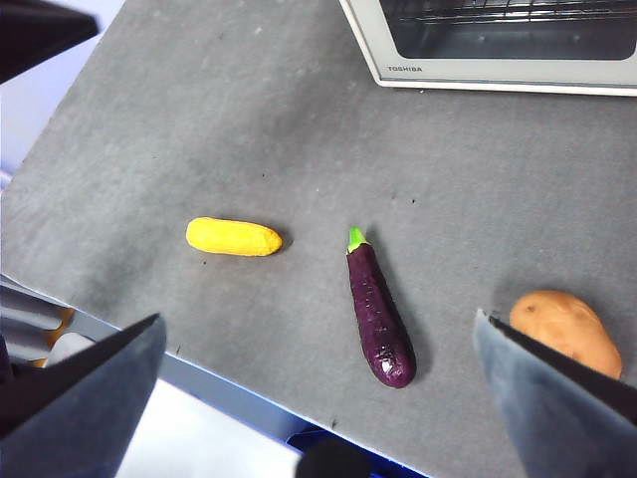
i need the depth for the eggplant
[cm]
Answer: Around 42.6 cm
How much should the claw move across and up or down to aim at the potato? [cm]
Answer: Right: 18.2 cm and down: 11.7 cm
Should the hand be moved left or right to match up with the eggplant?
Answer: Right
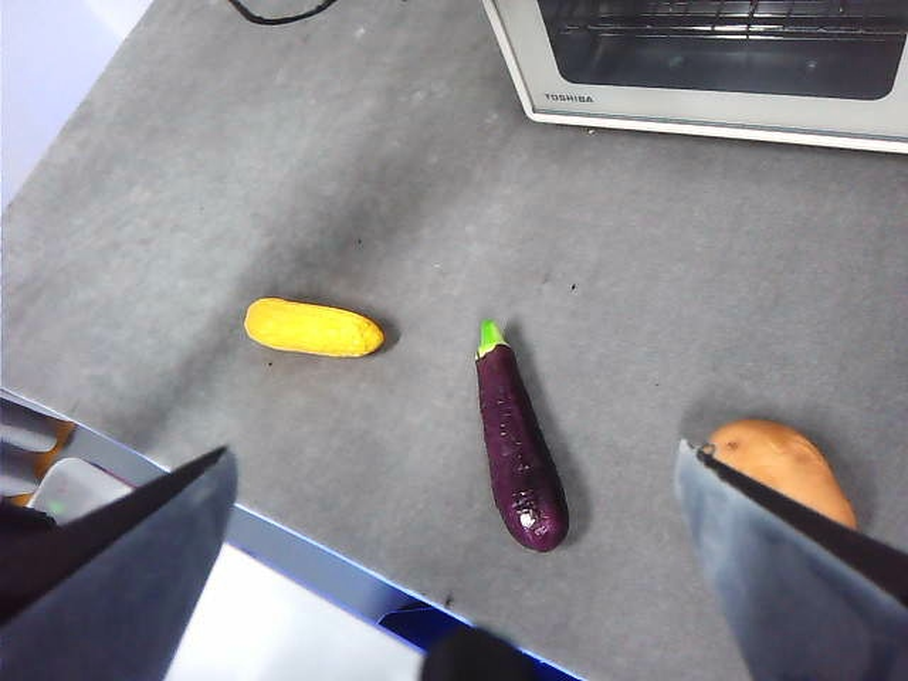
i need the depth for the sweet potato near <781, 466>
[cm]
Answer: Around 34.9 cm
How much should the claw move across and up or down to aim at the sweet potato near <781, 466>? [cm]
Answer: Right: 17.2 cm and down: 11.8 cm
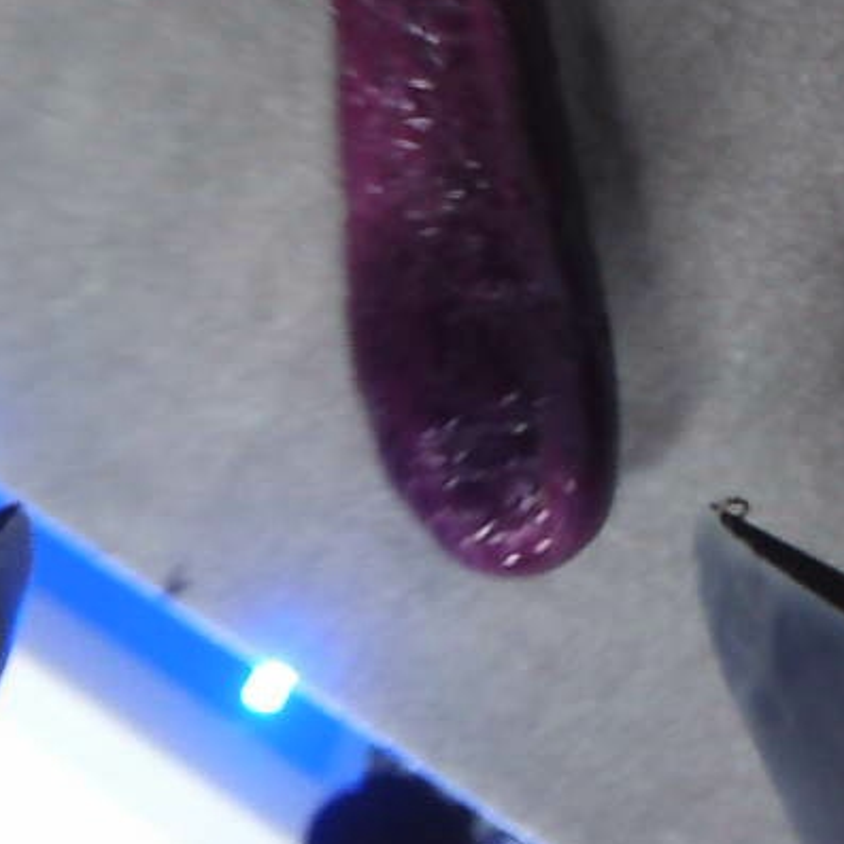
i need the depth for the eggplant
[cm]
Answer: Around 15.3 cm
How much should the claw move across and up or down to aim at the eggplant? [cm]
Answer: Right: 1.5 cm and up: 3.2 cm
